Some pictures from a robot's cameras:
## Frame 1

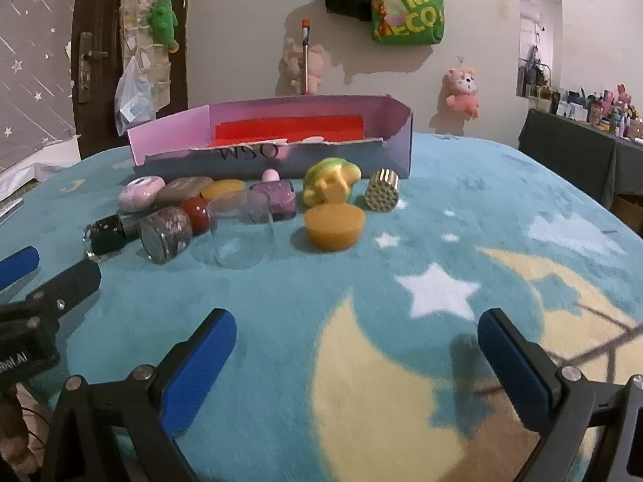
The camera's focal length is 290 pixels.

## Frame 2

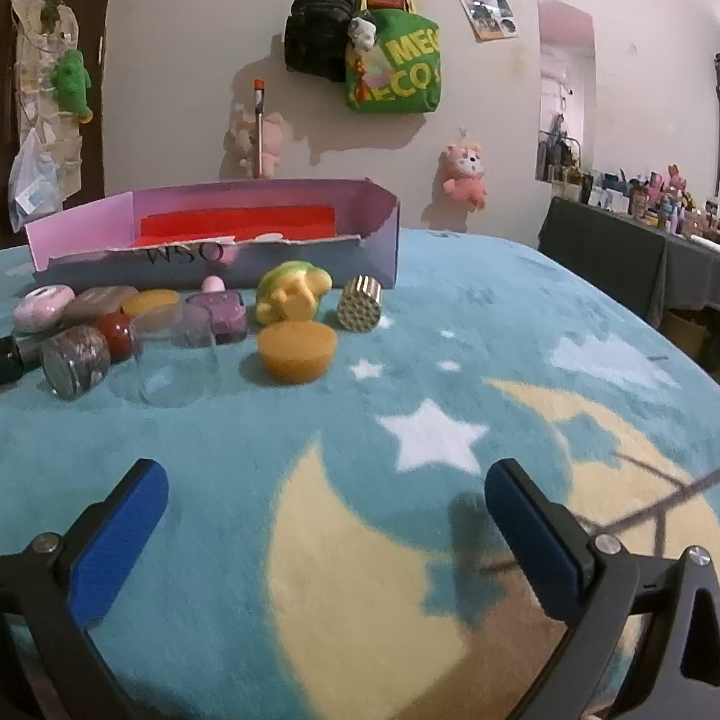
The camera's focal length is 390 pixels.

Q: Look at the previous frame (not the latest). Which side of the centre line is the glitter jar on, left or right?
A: Left
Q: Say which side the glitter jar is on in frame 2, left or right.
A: Left
